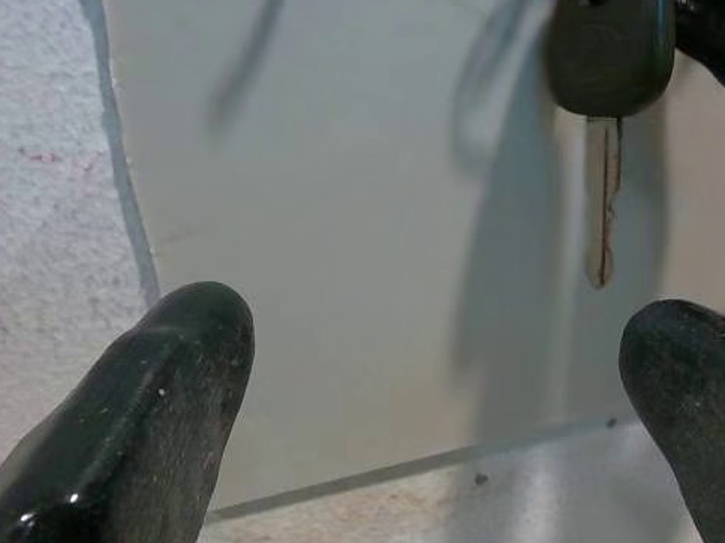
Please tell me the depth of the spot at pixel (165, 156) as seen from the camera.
Close to 146 millimetres.
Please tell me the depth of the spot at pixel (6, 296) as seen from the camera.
Close to 151 millimetres.
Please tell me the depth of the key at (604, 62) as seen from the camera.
Close to 143 millimetres.
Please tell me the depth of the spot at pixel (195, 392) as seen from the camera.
Close to 77 millimetres.
